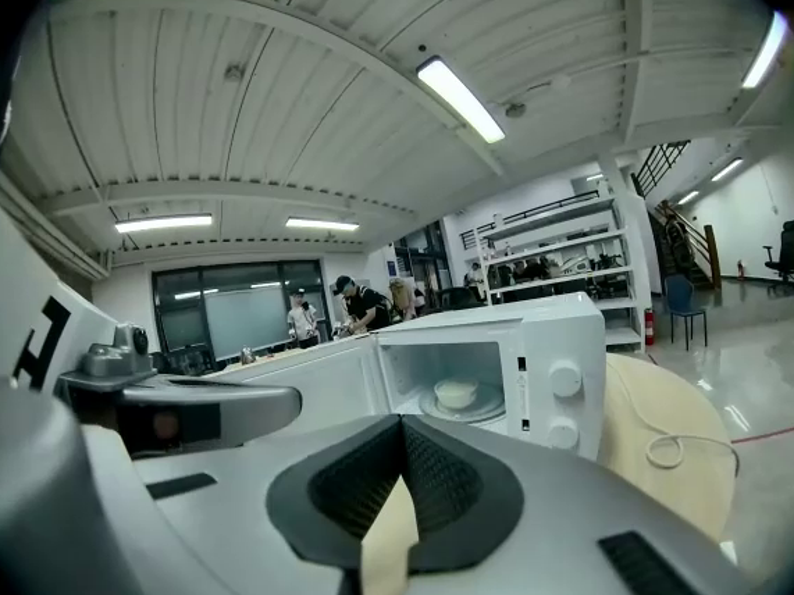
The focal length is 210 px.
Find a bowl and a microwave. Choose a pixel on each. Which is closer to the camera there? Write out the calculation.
Bowl: at (455, 394), depth: about 43.5 cm
Microwave: at (533, 359), depth: about 23.7 cm
Depths: 23.7 < 43.5
Closer to the camera: microwave
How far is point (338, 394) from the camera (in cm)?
43.3
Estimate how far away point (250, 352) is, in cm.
179.2
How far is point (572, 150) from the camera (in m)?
2.107
